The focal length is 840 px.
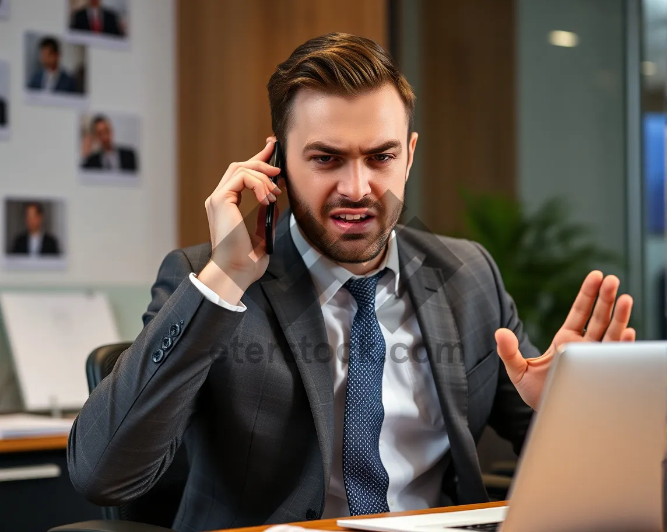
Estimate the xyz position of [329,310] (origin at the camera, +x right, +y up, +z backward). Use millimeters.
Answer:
(-7, -82, -1559)

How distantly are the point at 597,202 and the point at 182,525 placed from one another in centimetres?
204

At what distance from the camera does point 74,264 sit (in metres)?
3.01

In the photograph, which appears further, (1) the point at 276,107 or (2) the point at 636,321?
(2) the point at 636,321

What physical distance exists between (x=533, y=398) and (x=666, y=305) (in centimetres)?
170

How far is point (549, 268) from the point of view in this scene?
10.2 ft

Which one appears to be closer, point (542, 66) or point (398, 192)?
point (398, 192)

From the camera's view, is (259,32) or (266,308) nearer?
(266,308)

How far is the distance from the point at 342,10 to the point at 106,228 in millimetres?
1173

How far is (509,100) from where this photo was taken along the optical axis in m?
3.21

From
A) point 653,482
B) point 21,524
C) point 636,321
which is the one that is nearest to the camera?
point 653,482

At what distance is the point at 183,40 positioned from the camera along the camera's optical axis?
10.6ft

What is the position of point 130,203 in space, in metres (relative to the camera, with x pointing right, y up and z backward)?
(-0.76, 0.23, -3.15)

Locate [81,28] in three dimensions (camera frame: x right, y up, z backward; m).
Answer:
(-0.91, 0.85, -3.03)

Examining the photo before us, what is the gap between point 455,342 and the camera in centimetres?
160

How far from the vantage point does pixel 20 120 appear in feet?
9.61

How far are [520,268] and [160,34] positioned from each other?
164cm

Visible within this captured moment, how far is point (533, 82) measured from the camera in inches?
123

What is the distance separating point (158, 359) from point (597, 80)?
7.35ft

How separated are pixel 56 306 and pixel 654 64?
2.13 m

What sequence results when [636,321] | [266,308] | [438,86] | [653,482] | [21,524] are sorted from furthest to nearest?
[438,86], [636,321], [21,524], [266,308], [653,482]

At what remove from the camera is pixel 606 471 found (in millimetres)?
857

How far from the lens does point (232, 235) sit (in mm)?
1320
